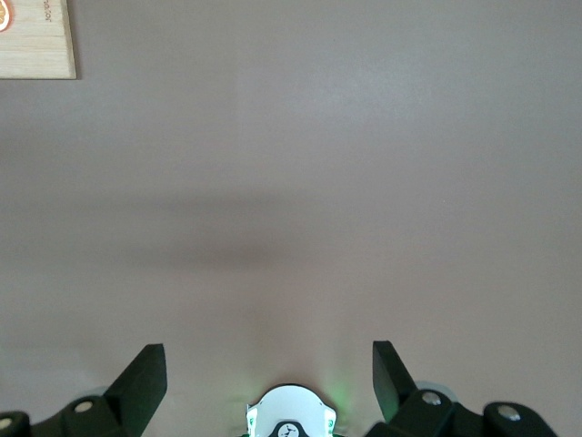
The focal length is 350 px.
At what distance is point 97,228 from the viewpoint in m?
0.675

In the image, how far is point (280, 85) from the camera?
601 mm

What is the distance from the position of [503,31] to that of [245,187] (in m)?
0.500

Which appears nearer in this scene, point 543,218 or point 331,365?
point 543,218

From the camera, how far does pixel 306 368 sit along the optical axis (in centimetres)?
72.8

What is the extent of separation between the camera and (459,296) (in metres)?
0.677

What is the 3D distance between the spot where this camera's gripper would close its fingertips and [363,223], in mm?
510

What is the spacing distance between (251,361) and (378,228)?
1.248ft

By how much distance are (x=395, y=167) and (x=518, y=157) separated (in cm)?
21.6

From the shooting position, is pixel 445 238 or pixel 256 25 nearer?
pixel 256 25

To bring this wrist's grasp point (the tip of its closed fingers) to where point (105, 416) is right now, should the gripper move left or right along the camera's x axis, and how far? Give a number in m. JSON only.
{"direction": "left", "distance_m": 0.043}

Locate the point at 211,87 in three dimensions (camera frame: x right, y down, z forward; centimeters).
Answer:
(-14.1, -22.8, 60.6)

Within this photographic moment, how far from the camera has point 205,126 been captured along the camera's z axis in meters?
0.622

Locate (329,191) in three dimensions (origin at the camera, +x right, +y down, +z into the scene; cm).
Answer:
(6.6, -5.1, 64.0)

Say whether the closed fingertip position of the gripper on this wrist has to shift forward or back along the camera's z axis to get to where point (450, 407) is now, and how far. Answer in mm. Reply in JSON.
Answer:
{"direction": "back", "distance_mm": 64}

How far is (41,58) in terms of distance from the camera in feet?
1.944

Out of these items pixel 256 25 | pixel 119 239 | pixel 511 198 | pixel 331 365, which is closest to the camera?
pixel 256 25

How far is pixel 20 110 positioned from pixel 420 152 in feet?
2.359

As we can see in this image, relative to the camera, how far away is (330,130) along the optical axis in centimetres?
61.5

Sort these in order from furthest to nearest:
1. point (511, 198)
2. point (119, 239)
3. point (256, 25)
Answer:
point (119, 239)
point (511, 198)
point (256, 25)

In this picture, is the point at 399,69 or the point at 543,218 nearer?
the point at 399,69

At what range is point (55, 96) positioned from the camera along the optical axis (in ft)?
2.031

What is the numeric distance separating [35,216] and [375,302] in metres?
0.679

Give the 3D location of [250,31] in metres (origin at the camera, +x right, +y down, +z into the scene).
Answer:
(-0.071, -0.314, 0.583)

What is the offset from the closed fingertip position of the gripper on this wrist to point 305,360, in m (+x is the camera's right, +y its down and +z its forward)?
(0.035, 0.231, 0.560)

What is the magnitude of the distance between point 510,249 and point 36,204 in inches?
35.46

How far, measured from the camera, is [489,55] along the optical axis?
22.69 inches
